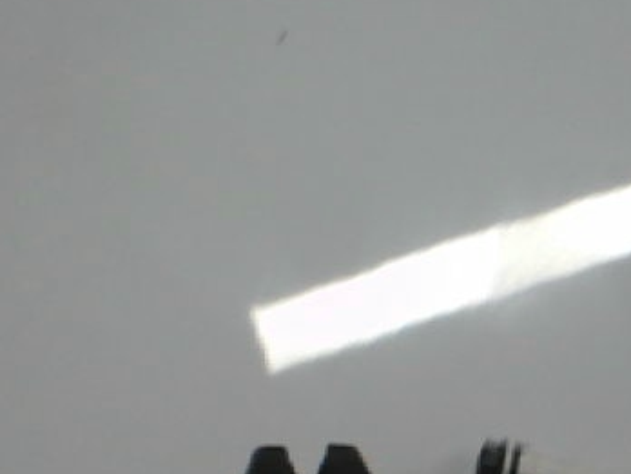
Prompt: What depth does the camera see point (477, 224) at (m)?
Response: Point (477, 224) sits about 0.290 metres away.

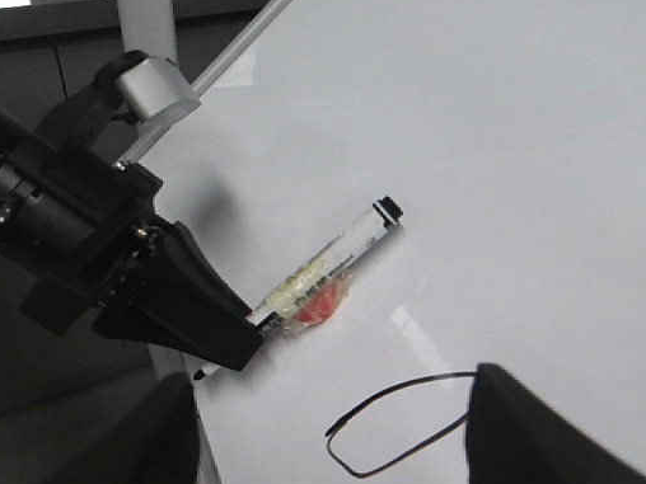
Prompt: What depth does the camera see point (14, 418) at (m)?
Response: Point (14, 418) sits about 1.363 metres away.

